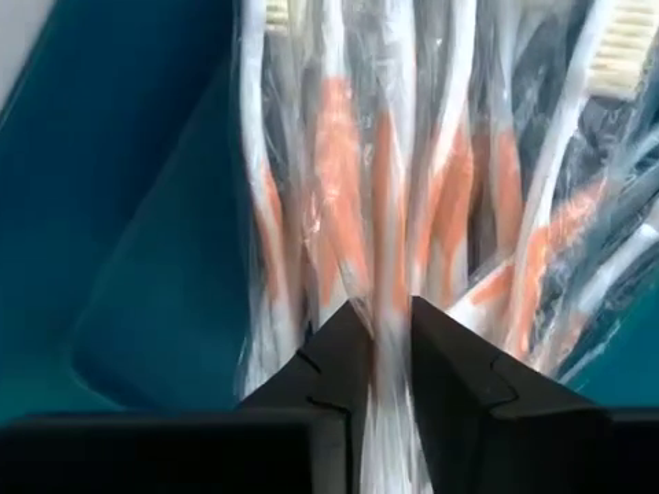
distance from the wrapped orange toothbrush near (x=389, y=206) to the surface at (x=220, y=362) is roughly 95 mm
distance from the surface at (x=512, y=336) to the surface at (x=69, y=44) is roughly 125 mm
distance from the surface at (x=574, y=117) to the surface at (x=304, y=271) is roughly 83 mm
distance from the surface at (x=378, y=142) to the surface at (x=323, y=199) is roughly 21 mm
